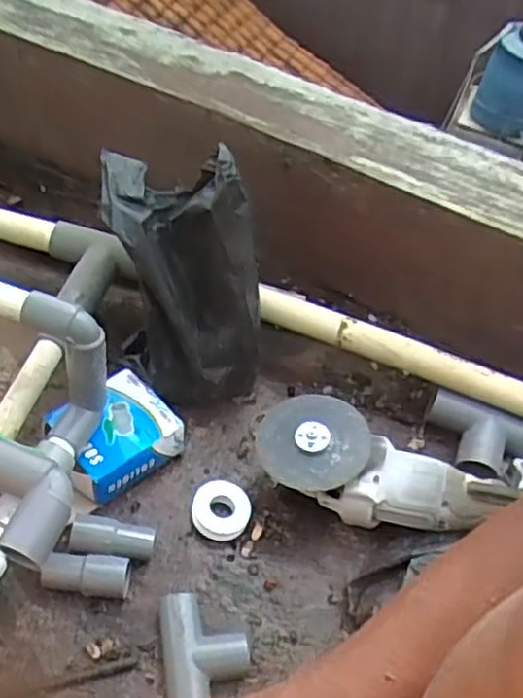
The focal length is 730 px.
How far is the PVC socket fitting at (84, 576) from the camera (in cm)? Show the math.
Opposite edges: (40, 571), (130, 579)
Physical size ≈ 7.7 cm
Apparent size = sqrt((130 - 40)^2 + (579 - 571)^2) = 90 px
Depth = focal length * physical size / apparent size = 730 * 7.7 / 90 = 62.5 cm
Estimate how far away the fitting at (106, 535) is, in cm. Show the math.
Opposite edges: (68, 532), (155, 543)
Physical size ≈ 7.7 cm
Apparent size = sqrt((155 - 68)^2 + (543 - 532)^2) = 88 px
Depth = focal length * physical size / apparent size = 730 * 7.7 / 88 = 63.9 cm
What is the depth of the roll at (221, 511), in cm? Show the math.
Opposite edges: (221, 479), (221, 543)
Physical size ≈ 5.8 cm
Apparent size = 543 - 479 = 64 px
Depth = focal length * physical size / apparent size = 730 * 5.8 / 64 = 66.2 cm
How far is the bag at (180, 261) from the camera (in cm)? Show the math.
Opposite edges: (144, 163), (171, 405)
Physical size ≈ 23.4 cm
Apparent size = sqrt((171 - 144)^2 + (405 - 163)^2) = 244 px
Depth = focal length * physical size / apparent size = 730 * 23.4 / 244 = 70.0 cm
